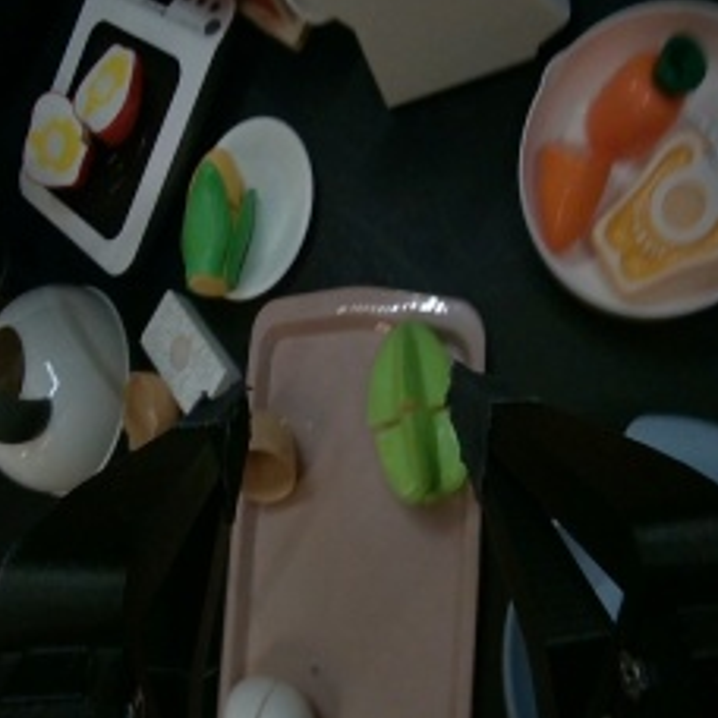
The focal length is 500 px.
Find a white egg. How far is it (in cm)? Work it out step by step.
Location: (269, 710)
Edge pixels: (225, 710), (310, 710)
Size in the image = 310 − 225 = 85 px
Physical size ≈ 4.5 cm
Distance from the camera = focal length × physical size ÷ size in the image = 500 × 4.5 ÷ 85 = 26.5 cm
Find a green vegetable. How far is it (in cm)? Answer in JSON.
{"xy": [417, 414], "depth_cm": 22.9}
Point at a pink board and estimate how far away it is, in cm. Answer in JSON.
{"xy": [347, 536], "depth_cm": 27.4}
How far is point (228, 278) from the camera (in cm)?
30.3
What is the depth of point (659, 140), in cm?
22.8
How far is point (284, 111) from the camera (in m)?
0.332
